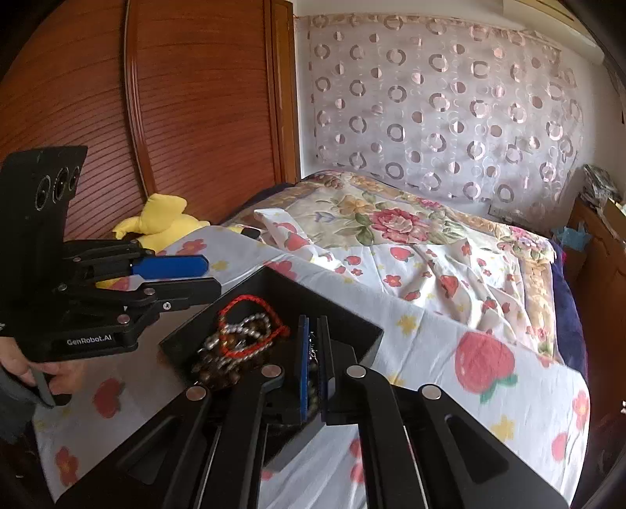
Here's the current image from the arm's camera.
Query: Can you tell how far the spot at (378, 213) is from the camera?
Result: 1002 millimetres or so.
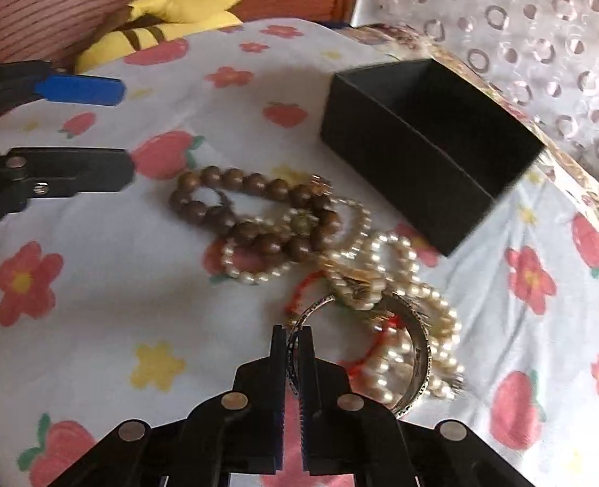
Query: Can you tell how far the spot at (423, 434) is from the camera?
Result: 68 millimetres or so.
